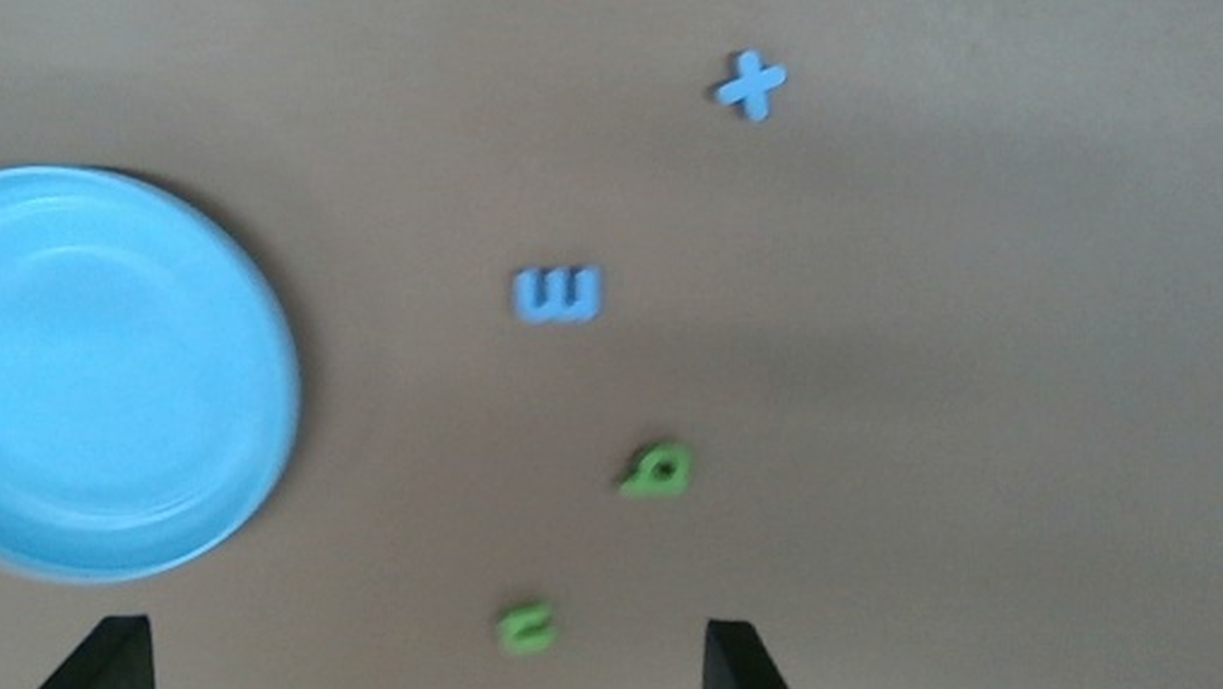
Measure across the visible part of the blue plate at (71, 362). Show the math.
Physical size ≈ 19.6 cm
Edges: (67, 169), (67, 579)
Size in the image = 579 − 169 = 410 px
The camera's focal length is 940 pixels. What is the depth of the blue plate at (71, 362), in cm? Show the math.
Depth = focal length × physical size / size in the image = 940 × 19.6 / 410 = 44.9 cm
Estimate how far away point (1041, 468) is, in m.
0.475
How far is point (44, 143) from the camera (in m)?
0.416
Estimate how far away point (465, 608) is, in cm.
48.8
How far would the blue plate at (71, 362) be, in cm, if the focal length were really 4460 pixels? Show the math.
Depth = focal length × physical size / size in the image = 4460 × 19.6 / 410 = 213.2 cm
